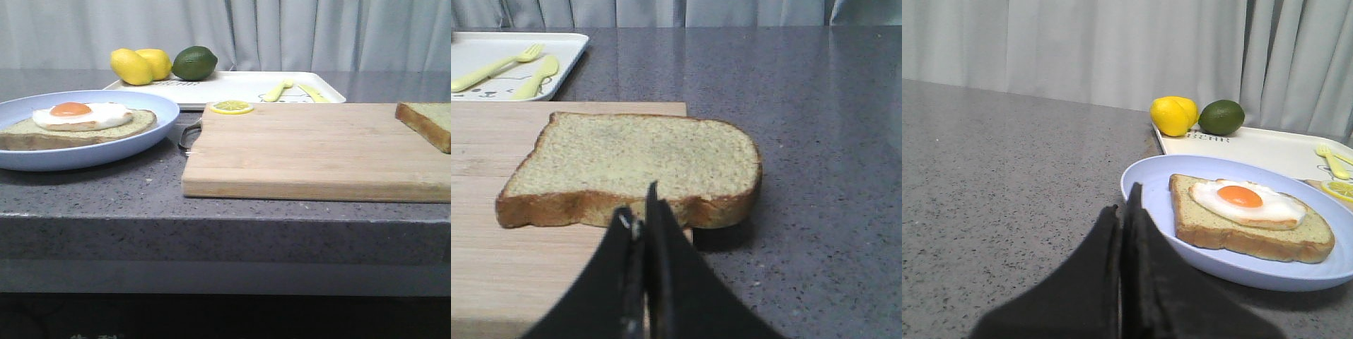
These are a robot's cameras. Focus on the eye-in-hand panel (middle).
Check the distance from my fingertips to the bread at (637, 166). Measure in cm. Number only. 15.3
